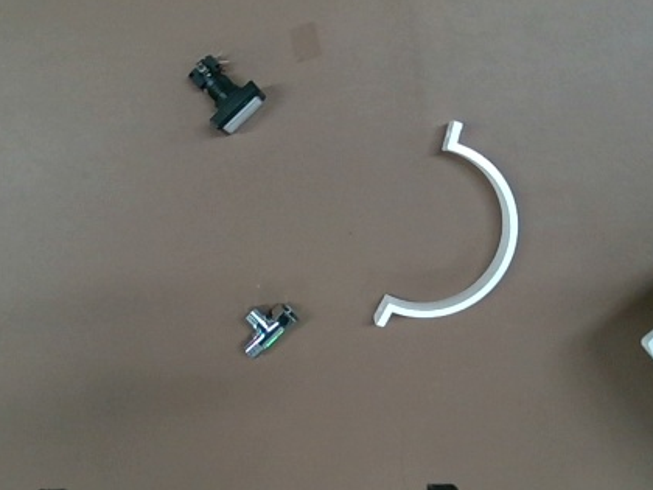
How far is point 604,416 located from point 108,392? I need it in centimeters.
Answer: Just about 49cm.
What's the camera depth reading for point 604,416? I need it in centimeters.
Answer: Roughly 59cm from the viewpoint.
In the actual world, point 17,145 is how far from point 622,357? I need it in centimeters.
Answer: ~60cm
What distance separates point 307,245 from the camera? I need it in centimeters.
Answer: Maybe 56cm.
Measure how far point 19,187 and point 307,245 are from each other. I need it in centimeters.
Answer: approx 28cm
